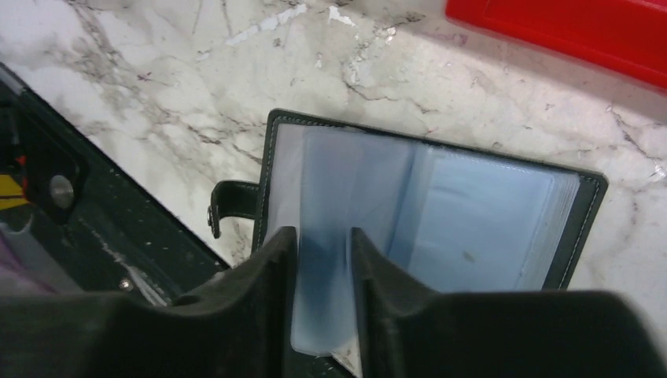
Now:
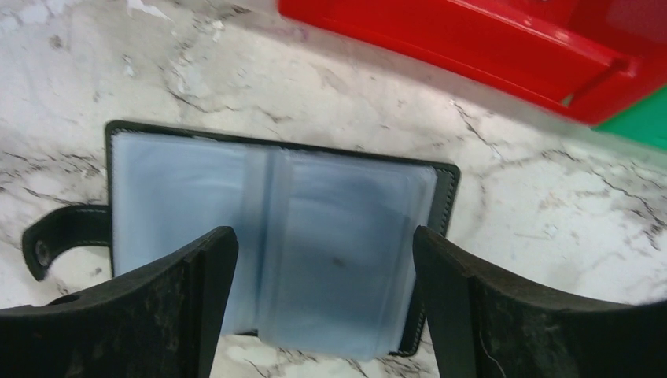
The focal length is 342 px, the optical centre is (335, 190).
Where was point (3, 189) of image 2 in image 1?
[220, 142]
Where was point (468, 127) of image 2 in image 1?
[625, 137]
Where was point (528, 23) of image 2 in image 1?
out of view
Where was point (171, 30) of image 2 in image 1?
[355, 34]
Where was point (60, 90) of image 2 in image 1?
[271, 76]
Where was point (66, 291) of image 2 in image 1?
[237, 226]
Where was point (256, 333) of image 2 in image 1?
hidden
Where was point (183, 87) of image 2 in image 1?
[355, 78]
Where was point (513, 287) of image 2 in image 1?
on the gripper
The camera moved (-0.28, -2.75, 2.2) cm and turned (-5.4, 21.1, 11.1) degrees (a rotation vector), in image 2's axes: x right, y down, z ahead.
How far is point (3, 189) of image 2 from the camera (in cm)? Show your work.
In image 1: (220, 142)
Lens distortion: small
Corrected for the turn = (220, 142) rotated by (5.4, -21.1, -11.1) degrees = (34, 136)
Shift in y = 136 − 189 = -53 px
Pixels from centre = 136 − 190 = -54 px
Depth = (focal length × move down − pixels from centre × move ahead) ÷ shift = (342 × (-2.75) − (-54) × 2.2) ÷ (-53) = (-940.5 − (-118.8)) ÷ (-53) = -821.7 ÷ (-53) = 15.5 cm
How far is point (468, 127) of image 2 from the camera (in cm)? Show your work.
In image 1: (625, 137)
Lens distortion: small
Corrected for the turn = (625, 137) rotated by (5.4, -21.1, -11.1) degrees = (444, 82)
Shift in y = 82 − 127 = -45 px
Pixels from centre = 82 − 190 = -108 px
Depth = (focal length × move down − pixels from centre × move ahead) ÷ shift = (342 × (-2.75) − (-108) × 2.2) ÷ (-45) = (-940.5 − (-237.6)) ÷ (-45) = -702.9 ÷ (-45) = 15.6 cm
